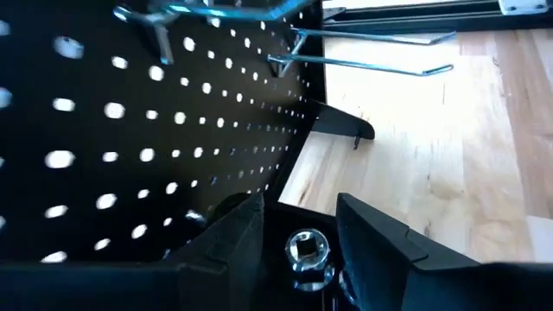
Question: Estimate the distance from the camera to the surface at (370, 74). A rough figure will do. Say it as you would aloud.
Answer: Forty-two centimetres.

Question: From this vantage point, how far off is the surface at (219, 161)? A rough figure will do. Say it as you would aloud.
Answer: Seventeen centimetres.

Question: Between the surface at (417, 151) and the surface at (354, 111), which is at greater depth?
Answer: The surface at (354, 111).

